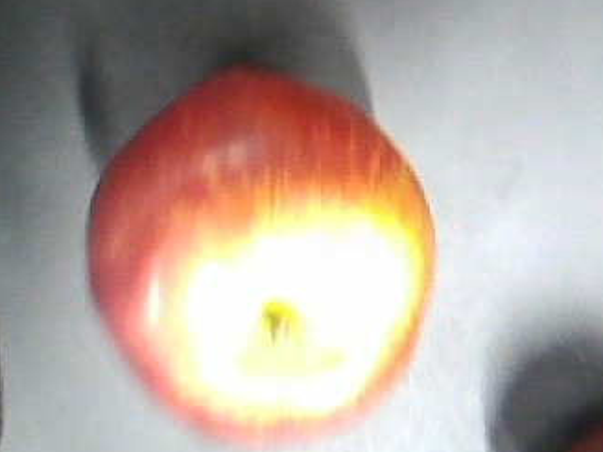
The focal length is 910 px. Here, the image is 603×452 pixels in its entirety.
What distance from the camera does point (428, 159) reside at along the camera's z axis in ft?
0.79

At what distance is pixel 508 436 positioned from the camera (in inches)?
10.43

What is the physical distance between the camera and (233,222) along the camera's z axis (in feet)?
0.53

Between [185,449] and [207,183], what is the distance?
0.403 feet

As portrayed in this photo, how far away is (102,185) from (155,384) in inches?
1.54

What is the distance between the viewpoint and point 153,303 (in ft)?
0.55

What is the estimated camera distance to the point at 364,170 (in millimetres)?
169

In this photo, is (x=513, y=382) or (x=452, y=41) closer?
(x=452, y=41)

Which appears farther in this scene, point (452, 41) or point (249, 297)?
point (452, 41)

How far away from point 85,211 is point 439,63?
99mm

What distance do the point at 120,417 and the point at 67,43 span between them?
102 mm

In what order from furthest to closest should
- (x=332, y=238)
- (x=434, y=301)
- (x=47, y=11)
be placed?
(x=434, y=301) → (x=47, y=11) → (x=332, y=238)

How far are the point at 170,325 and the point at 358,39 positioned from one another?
0.10 m

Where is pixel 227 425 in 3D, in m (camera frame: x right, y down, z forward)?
(-0.014, 0.037, 0.178)

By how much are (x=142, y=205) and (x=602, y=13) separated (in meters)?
0.13

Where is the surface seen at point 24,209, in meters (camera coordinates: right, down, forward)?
(-0.071, -0.005, 0.241)

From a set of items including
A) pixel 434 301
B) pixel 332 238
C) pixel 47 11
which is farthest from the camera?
pixel 434 301

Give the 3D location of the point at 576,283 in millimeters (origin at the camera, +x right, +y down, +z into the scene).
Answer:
(75, 16, 253)

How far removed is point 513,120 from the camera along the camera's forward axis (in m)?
0.24

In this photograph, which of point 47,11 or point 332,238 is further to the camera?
point 47,11

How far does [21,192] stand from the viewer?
0.24 meters

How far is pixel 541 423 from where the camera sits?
0.26m

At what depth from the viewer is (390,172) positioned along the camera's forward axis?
0.17 meters
